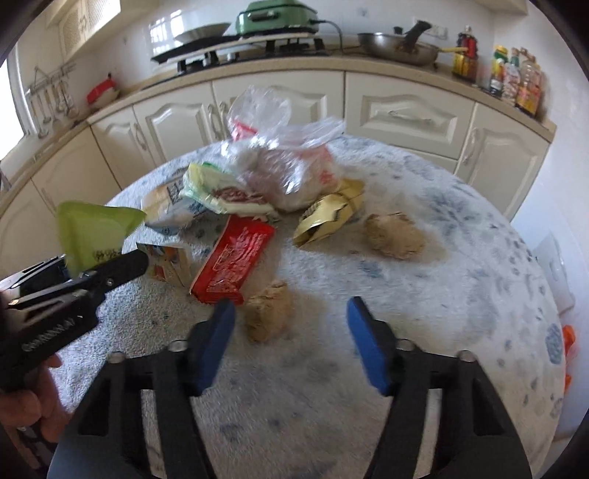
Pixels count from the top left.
how far is the brown crumpled paper ball from the camera along each axis (x right, y up, z backward)? give three numbers in metres. [-0.010, -0.042, -0.123]
